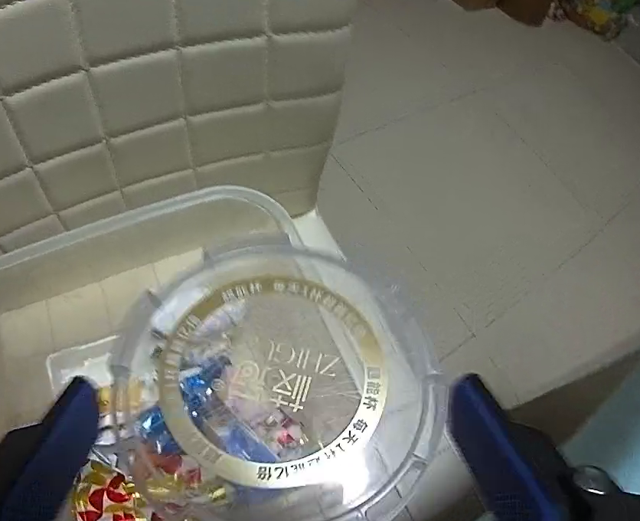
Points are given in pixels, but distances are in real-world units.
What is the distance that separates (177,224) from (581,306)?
3.569 feet

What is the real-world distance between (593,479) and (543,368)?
3.448 ft

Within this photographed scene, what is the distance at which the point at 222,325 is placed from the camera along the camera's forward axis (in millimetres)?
118

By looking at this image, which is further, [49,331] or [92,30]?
[49,331]

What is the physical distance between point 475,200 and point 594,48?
4.391 feet

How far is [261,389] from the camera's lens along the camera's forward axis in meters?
0.112

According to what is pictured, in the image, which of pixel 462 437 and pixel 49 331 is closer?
pixel 462 437

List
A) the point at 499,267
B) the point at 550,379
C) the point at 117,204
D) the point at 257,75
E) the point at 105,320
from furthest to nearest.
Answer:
the point at 499,267
the point at 550,379
the point at 105,320
the point at 117,204
the point at 257,75

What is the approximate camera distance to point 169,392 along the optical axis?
0.359 feet

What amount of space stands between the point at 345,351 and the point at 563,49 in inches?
83.29

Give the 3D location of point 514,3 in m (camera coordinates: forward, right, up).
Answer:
(1.703, 0.869, 1.099)

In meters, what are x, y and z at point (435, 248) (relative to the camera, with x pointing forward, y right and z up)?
(1.109, 0.278, 0.028)

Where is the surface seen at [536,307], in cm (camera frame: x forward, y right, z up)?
(106.4, 53.0, -11.3)

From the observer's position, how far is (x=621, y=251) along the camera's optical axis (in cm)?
119.3

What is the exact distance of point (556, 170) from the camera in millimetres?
1304

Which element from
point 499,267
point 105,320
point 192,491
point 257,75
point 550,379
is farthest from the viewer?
point 499,267

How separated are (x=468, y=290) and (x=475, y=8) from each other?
1.336 metres

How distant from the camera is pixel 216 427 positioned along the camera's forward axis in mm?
107

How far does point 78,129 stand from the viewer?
11.89 inches

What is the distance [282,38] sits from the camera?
1.018 ft

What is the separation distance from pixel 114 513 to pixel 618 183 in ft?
5.281

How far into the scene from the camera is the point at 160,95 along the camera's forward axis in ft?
1.027

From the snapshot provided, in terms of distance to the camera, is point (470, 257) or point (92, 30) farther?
point (470, 257)
